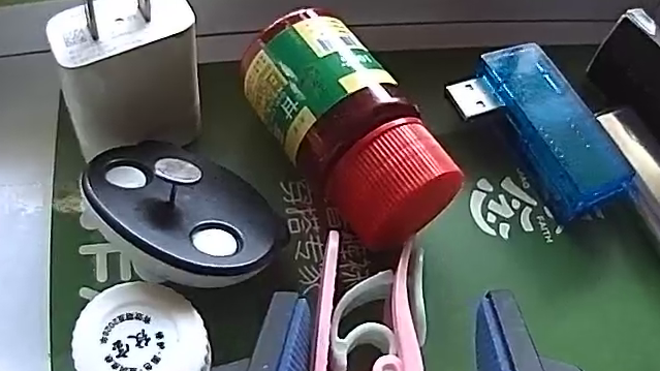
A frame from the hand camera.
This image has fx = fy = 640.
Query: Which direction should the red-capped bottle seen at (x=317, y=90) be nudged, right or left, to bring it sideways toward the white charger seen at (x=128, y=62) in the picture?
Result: left
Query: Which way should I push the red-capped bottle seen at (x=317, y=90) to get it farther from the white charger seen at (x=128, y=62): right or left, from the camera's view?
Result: right
